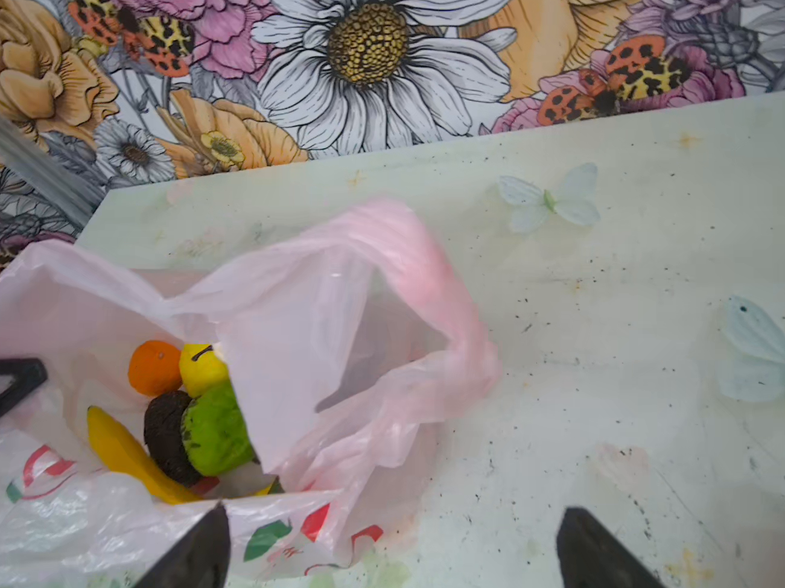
Keeping the camera still, which direction would the avocado at (218, 429) have to move to be centred left-to-right in the image? Answer left or right.
right
As seen in the picture, which way should the gripper move horizontally to close the gap between itself and the lemon at (201, 369)?
left
Does pushing the gripper 50 centimeters ahead make its fingertips overshoot the avocado at (218, 429)?
Yes.
Would the fingertips undershoot the lemon at (201, 369) if the gripper advanced 18 centimeters?
Yes.
